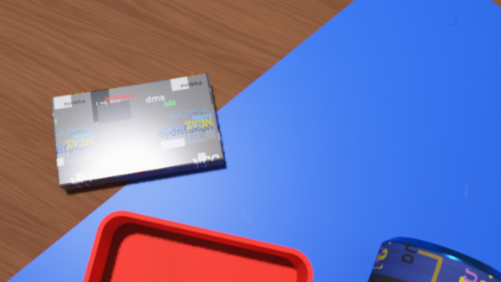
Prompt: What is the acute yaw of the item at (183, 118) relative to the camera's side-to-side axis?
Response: 11°

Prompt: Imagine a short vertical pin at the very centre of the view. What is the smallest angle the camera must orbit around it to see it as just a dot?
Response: 16°

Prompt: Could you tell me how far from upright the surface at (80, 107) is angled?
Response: 90°

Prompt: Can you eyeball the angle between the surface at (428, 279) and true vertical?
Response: 60°

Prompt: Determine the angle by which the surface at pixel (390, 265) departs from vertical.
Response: 23°

